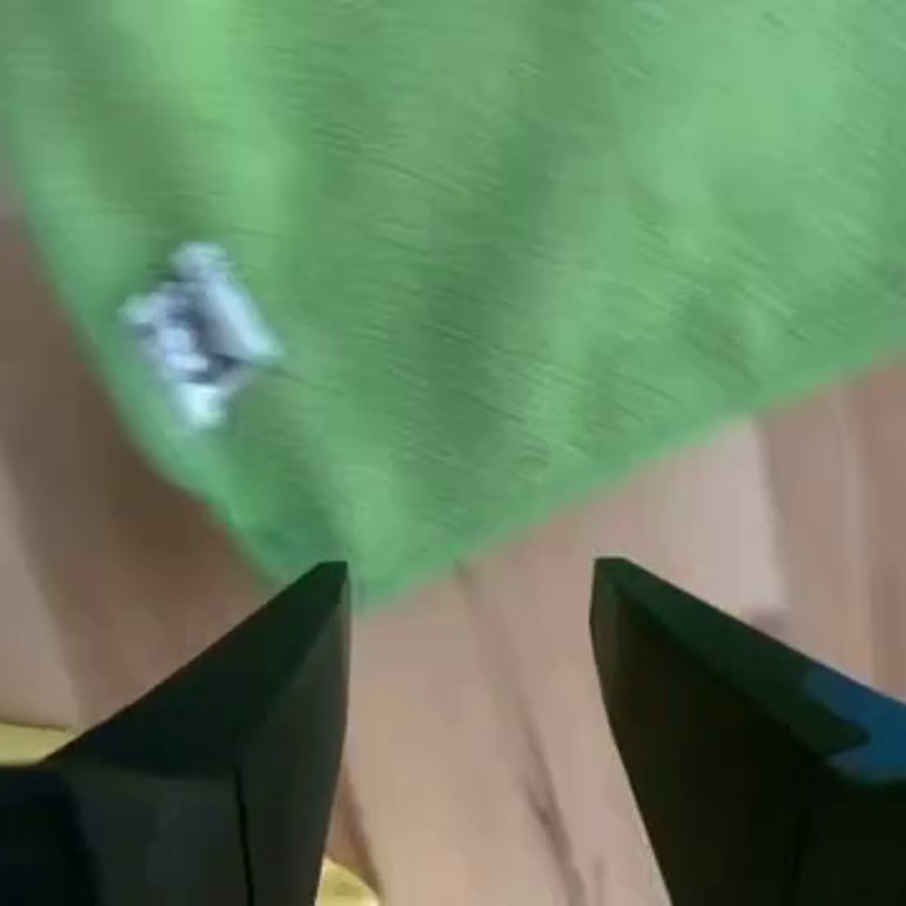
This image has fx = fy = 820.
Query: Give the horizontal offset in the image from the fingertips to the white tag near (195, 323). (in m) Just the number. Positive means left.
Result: 0.043
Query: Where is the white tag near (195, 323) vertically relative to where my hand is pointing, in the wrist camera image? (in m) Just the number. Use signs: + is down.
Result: -0.029
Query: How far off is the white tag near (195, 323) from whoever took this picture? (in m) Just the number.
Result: 0.132
